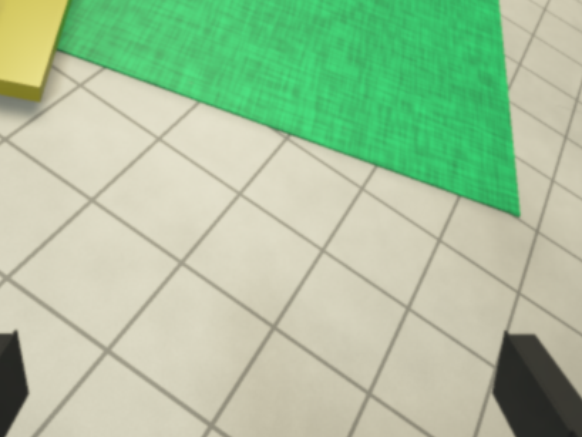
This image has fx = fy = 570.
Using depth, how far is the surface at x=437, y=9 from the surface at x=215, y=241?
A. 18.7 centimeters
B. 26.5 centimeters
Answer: B. 26.5 centimeters
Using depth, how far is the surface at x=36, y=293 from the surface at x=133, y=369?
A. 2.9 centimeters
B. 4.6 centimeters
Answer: B. 4.6 centimeters
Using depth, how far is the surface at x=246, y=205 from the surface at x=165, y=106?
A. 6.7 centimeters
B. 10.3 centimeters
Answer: A. 6.7 centimeters
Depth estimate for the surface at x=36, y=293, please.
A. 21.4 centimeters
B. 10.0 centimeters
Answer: A. 21.4 centimeters
